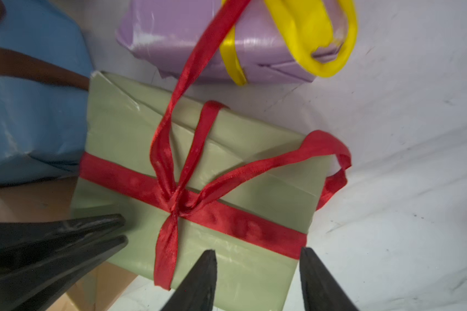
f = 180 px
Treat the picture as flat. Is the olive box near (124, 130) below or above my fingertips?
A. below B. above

B.

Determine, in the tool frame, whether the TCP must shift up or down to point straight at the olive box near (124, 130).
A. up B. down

A.

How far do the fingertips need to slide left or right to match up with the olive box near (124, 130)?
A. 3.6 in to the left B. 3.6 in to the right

A.

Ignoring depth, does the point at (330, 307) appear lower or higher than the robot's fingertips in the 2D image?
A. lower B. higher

A.

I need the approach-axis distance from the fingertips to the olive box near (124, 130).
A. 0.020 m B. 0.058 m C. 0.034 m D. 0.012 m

B.

